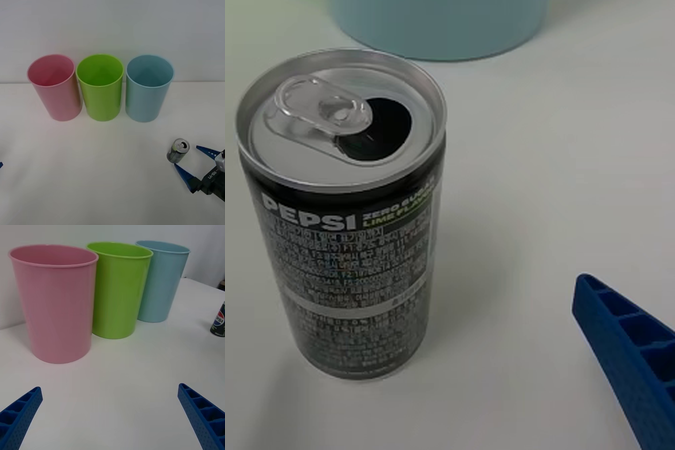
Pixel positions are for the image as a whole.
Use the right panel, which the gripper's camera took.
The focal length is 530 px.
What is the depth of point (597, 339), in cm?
12.6
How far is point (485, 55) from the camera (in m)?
0.318
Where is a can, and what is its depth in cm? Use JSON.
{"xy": [346, 213], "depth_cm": 11.8}
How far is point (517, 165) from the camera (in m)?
0.255
